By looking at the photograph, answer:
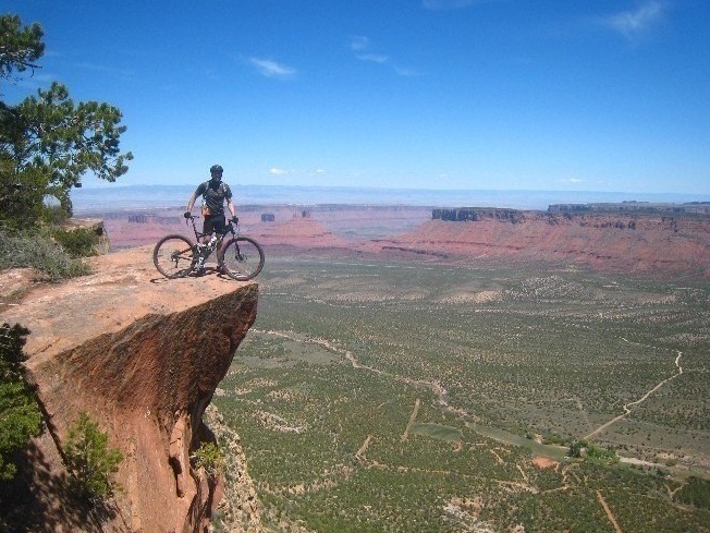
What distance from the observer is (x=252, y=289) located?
12.2 m

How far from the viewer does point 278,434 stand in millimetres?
35864

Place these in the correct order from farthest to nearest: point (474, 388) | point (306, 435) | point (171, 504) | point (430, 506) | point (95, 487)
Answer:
point (474, 388)
point (306, 435)
point (430, 506)
point (171, 504)
point (95, 487)

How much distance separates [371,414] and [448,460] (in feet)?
31.0

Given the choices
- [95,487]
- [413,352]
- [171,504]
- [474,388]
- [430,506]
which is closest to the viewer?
[95,487]

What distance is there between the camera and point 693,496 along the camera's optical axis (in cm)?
3303

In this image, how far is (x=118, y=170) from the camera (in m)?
15.8

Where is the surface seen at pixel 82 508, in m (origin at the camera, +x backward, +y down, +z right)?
(-8.25, 3.93, -4.43)

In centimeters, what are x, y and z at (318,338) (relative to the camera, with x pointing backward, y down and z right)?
(-7388, 1027, -524)

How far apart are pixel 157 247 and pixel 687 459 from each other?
1710 inches

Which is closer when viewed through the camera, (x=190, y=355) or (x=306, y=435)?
(x=190, y=355)

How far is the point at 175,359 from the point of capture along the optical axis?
1052cm

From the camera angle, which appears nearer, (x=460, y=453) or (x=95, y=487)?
(x=95, y=487)

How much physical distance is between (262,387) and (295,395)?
3.95 metres

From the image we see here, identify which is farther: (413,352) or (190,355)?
(413,352)

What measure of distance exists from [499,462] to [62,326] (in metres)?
33.4

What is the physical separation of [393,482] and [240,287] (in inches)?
936

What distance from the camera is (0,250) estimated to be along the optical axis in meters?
11.5

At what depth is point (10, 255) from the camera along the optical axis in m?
11.7

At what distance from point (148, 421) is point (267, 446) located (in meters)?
23.9

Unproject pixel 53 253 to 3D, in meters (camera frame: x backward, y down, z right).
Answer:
(-12.33, -0.31, -7.29)

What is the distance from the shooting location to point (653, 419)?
157 feet

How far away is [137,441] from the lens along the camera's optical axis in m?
9.51
